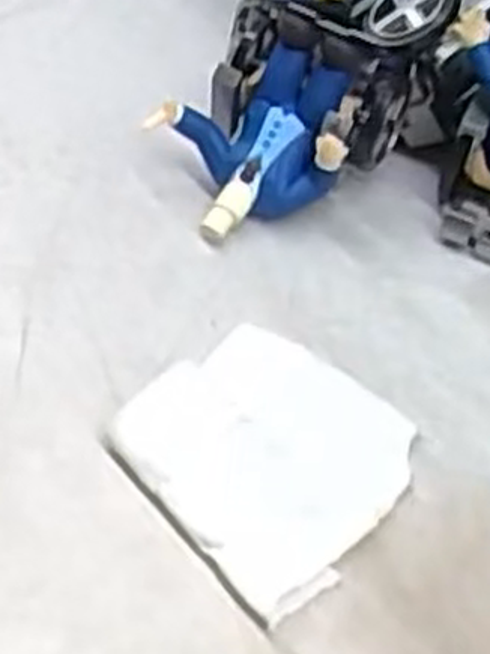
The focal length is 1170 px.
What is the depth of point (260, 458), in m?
0.259
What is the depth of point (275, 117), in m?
0.298
